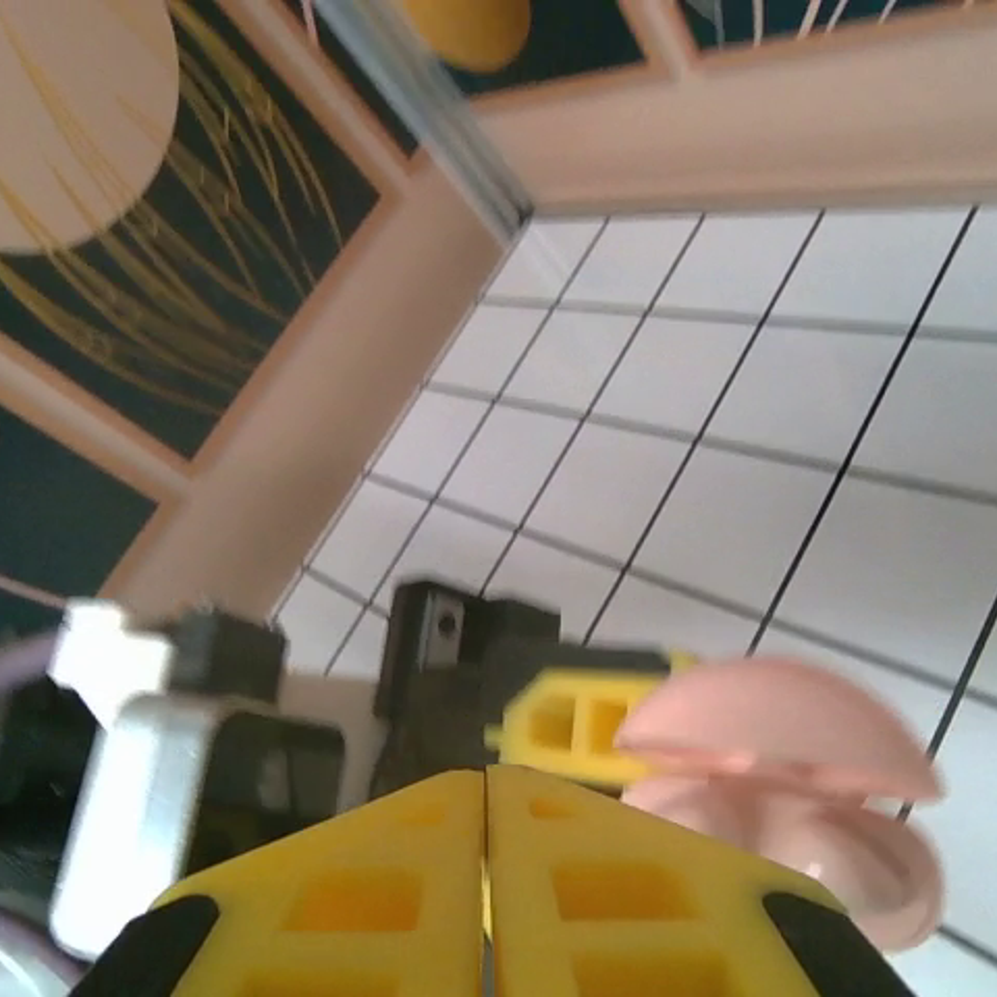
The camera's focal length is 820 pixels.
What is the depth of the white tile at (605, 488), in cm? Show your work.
Real size ≈ 9.0 cm
Endpoints: (575, 543), (636, 434)
Size in pixels = sqrt((636 - 575)^2 + (543 - 434)^2) = 125 px
Distance from the camera = focal length * real size / size in pixels = 820 * 9.0 / 125 = 59.0 cm
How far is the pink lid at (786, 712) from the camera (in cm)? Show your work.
Real size ≈ 2.0 cm
Endpoints: (775, 785), (795, 659)
Size in pixels = sqrt((795 - 775)^2 + (785 - 659)^2) = 128 px
Distance from the camera = focal length * real size / size in pixels = 820 * 2.0 / 128 = 12.8 cm
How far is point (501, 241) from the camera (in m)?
0.86
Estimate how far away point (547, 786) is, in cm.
8.3
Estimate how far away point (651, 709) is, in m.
0.14
